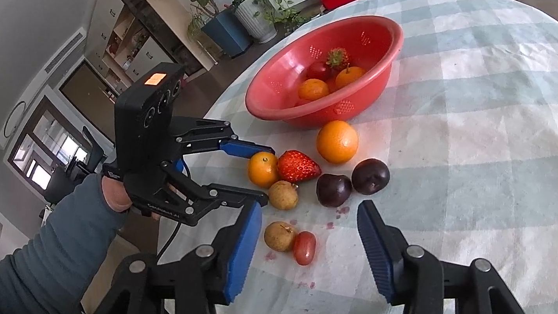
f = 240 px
Operator: Hey, how wide's the strawberry near column 294, row 165 (cm)? Tell me briefly.
Robot: 3.4 cm wide.
Operator: Estimate the camera's range to the bowl. (in cm) Tell me briefly.
Robot: Depth: 27.9 cm.
Operator: closer one? the tomato near column 305, row 239 / the strawberry near column 294, row 165
Tell me briefly.
Robot: the tomato
